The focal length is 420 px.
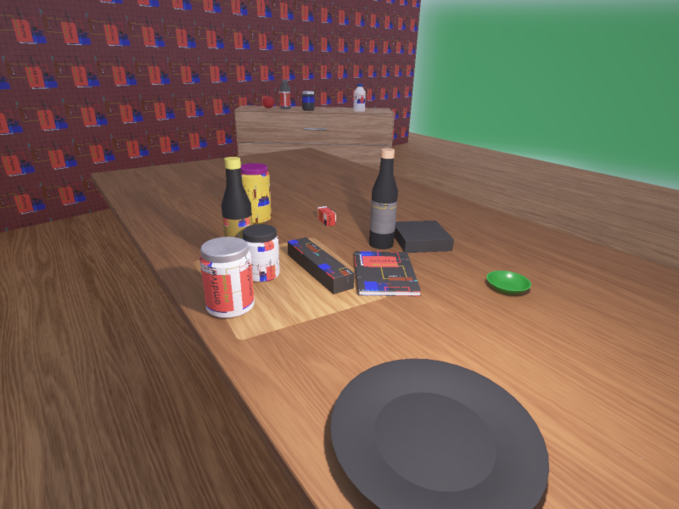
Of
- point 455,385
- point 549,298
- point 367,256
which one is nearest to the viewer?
point 455,385

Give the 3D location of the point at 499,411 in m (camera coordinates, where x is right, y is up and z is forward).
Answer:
(0.205, -0.202, 0.539)

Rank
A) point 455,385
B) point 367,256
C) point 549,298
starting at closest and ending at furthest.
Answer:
1. point 455,385
2. point 549,298
3. point 367,256

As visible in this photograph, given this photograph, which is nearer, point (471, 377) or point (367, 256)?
point (471, 377)

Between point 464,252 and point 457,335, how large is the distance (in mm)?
345

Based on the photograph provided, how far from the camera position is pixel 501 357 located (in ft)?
2.15

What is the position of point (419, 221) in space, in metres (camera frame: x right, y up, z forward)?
(0.208, 0.085, 1.090)

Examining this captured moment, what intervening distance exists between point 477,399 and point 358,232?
607mm

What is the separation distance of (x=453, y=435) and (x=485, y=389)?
0.09 meters

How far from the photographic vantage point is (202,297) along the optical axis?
79.4 centimetres

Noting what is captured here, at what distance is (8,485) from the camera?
1.16 meters

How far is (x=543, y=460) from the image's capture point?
1.536 ft

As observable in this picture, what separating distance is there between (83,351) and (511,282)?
163.0 centimetres

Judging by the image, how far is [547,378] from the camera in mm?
613

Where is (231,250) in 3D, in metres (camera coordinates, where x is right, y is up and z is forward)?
(-0.179, 0.006, 0.695)

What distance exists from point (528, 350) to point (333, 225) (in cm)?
61.1

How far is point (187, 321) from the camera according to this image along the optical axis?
745mm

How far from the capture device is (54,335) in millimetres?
1765

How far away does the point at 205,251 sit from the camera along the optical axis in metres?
0.69

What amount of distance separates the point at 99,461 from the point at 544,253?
4.466ft

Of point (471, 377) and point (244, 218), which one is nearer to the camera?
point (471, 377)

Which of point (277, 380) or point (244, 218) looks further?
point (244, 218)

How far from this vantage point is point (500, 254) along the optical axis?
3.273 ft
